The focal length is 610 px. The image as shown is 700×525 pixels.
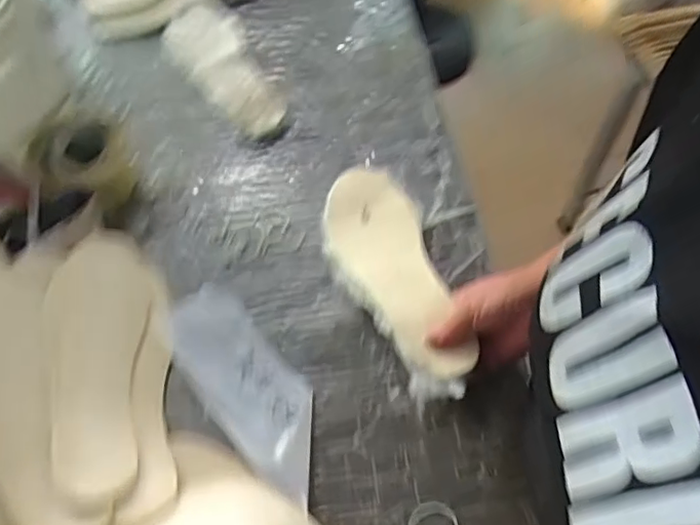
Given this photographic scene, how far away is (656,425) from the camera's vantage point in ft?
0.808

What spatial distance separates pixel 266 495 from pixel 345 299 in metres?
0.212

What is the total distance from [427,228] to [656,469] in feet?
1.463

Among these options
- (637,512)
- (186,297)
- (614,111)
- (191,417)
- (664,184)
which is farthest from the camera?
(614,111)

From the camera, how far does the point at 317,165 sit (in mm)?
742

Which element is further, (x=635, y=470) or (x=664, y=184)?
(x=664, y=184)

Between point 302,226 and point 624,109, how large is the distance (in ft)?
2.844

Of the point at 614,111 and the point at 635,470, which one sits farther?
the point at 614,111

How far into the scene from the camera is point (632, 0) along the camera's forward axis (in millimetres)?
1818

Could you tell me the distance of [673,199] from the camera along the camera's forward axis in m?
0.271

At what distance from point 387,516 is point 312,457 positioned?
0.275 feet

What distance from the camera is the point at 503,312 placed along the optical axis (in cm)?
53.0

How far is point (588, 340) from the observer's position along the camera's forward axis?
29.0 centimetres

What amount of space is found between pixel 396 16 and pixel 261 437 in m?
0.605

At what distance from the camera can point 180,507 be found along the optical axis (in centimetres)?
50.1

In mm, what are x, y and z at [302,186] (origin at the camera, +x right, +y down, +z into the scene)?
(-57, -91, 726)

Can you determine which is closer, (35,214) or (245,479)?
(245,479)

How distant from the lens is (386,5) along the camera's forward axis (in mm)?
871

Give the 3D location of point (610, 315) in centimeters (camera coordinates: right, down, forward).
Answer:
(11.9, 2.4, 27.9)

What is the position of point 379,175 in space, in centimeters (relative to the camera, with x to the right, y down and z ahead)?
(3.4, -10.0, 70.4)

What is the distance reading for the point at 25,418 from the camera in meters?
0.508

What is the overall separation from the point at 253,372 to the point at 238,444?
0.069m

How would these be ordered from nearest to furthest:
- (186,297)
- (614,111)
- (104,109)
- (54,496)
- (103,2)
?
(54,496) → (186,297) → (104,109) → (103,2) → (614,111)
